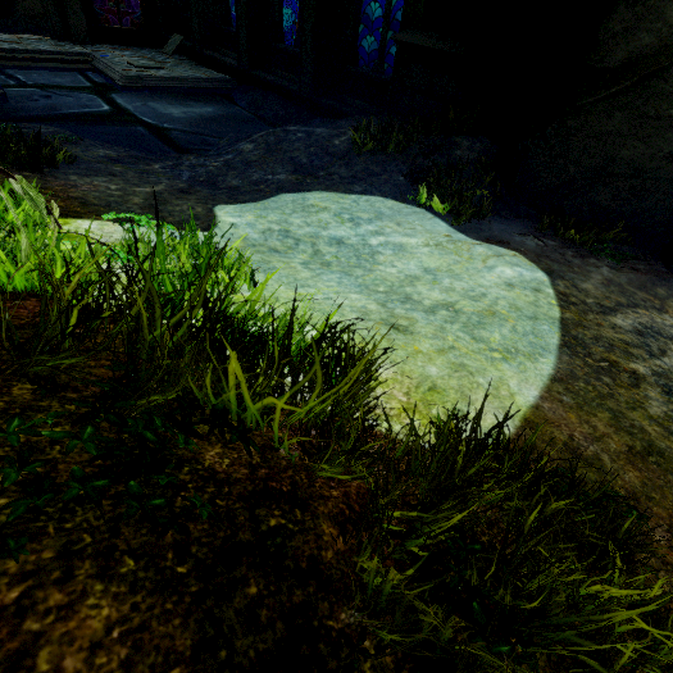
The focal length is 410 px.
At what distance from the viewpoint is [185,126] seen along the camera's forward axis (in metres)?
9.45

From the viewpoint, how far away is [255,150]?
24.9ft

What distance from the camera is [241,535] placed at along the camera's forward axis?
1.04m

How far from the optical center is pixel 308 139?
767cm

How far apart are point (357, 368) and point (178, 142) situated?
874 centimetres

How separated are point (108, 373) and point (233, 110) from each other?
37.9ft

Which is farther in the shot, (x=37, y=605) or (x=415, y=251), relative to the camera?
(x=415, y=251)

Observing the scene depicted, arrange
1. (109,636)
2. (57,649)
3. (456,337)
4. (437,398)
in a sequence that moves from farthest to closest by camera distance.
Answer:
(456,337)
(437,398)
(109,636)
(57,649)

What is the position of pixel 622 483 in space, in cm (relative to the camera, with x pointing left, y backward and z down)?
(-152, -210, 78)

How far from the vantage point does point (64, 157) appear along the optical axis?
5950mm

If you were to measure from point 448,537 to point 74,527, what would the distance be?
1.05 m

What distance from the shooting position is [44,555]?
2.67ft

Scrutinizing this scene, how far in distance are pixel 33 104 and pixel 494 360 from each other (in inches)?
444

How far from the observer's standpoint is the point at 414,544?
1169 mm

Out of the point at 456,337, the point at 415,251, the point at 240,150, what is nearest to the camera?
the point at 456,337

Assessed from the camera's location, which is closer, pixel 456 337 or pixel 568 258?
pixel 456 337

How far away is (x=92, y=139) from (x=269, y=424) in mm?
8828

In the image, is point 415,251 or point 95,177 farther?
point 95,177

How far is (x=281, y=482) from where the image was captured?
49.5 inches

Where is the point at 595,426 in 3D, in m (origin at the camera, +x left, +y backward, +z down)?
(-1.61, -2.47, 0.56)

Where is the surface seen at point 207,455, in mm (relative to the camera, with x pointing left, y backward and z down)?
(394, -1255, 366)

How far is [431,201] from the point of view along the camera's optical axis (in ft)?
19.5

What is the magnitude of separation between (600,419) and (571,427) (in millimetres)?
304
